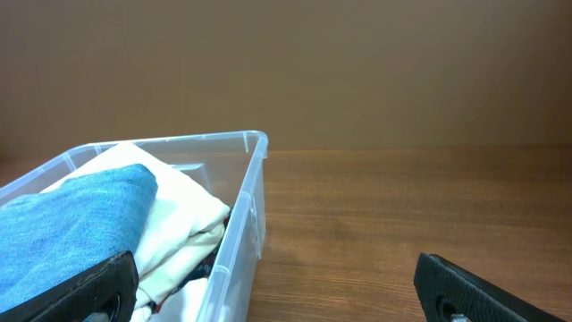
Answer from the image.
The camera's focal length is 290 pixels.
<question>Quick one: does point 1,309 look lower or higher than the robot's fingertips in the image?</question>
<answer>lower</answer>
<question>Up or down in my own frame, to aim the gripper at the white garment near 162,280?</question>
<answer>down</answer>
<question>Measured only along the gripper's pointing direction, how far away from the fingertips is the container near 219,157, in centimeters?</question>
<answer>28.0 centimeters</answer>
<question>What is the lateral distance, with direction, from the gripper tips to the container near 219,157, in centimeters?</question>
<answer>left 8.7 centimeters</answer>
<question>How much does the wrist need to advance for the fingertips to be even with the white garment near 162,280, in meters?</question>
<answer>0.111 meters</answer>
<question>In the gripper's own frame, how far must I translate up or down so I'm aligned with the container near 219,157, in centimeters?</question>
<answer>down 8.6 centimeters</answer>
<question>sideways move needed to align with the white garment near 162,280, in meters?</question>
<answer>left 0.105 meters</answer>
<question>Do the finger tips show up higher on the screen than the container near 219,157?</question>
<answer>no</answer>
